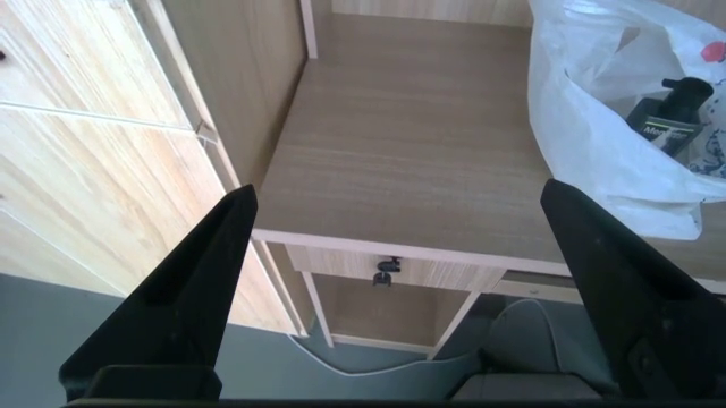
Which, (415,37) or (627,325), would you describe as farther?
(415,37)

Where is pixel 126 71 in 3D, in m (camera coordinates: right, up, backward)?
(-0.202, 0.120, -0.317)

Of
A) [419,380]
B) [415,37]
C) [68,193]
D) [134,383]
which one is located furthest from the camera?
[419,380]

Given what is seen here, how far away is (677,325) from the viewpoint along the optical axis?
0.076 meters

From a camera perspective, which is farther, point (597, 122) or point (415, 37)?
point (415, 37)

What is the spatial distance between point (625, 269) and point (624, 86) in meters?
0.544

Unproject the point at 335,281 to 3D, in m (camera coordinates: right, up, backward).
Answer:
(-0.071, -0.174, -0.945)

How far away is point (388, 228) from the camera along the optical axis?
0.434 meters

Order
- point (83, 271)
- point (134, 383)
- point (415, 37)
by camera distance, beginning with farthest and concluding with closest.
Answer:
point (83, 271), point (415, 37), point (134, 383)

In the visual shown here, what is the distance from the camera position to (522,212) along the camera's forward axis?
45.1 cm

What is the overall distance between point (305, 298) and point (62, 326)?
0.802m

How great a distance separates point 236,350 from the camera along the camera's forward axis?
104.4 centimetres

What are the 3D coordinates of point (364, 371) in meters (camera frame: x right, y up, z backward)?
(0.003, -0.429, -1.014)

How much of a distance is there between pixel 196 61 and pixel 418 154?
282 mm

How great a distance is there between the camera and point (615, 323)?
9.3 cm

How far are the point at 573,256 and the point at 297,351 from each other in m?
1.029

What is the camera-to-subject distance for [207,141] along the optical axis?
1.268ft

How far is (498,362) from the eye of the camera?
1.029 meters

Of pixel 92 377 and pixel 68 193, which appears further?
pixel 68 193

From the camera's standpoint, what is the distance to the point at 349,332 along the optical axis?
0.954m

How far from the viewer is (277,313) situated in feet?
2.819

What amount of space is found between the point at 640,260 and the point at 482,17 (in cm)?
69.2

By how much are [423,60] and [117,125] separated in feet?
1.474
